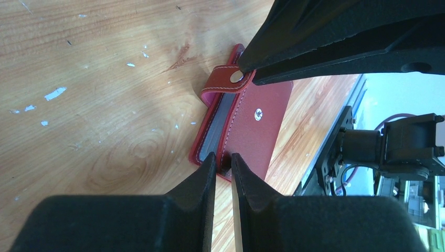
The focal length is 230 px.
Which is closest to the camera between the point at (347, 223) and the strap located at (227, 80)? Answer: the point at (347, 223)
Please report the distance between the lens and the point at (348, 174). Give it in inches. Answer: 18.0 inches
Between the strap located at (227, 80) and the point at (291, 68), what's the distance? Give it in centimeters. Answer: 3.8 centimeters
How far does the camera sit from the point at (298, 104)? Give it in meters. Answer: 0.284 meters
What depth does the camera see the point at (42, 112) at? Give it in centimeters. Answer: 9.4 centimeters
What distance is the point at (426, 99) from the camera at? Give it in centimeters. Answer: 56.3 centimeters
